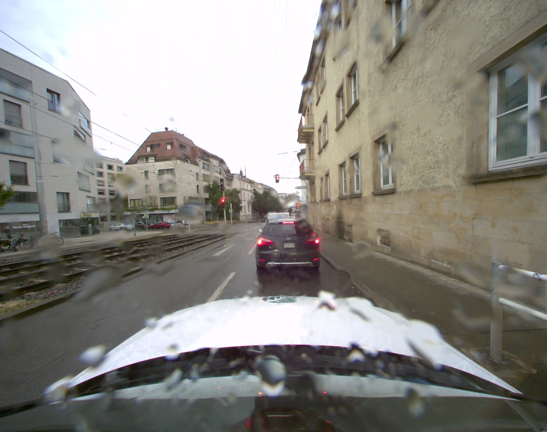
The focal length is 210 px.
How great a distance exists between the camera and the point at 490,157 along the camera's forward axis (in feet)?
11.8

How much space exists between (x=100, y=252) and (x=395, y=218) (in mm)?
14815

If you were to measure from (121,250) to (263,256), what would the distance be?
10.8 m

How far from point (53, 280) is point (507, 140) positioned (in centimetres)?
1063

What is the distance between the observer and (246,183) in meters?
79.7

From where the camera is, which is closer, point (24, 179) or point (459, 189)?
point (459, 189)

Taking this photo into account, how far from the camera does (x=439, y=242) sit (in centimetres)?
451

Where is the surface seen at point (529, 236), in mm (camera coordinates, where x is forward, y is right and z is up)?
(2877, 3556, -281)

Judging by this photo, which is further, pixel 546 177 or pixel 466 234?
pixel 466 234

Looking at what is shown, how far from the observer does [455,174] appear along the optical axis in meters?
4.03

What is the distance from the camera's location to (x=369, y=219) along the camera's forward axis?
7.95m

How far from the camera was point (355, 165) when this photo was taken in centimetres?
983

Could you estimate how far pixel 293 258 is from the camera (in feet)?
17.2

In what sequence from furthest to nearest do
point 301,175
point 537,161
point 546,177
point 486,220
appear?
point 301,175
point 486,220
point 537,161
point 546,177

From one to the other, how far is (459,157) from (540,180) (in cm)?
136

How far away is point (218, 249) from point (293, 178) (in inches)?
655

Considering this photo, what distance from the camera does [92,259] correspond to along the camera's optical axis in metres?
9.91

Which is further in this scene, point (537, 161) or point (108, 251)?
point (108, 251)

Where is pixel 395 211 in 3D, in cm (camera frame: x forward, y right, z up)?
(615, 361, 13)

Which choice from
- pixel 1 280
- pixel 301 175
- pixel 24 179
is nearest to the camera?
pixel 1 280

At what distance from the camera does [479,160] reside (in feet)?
12.0

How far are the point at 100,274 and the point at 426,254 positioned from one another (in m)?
8.88

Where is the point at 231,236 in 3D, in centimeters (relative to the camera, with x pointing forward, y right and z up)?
(1783, -351, -166)
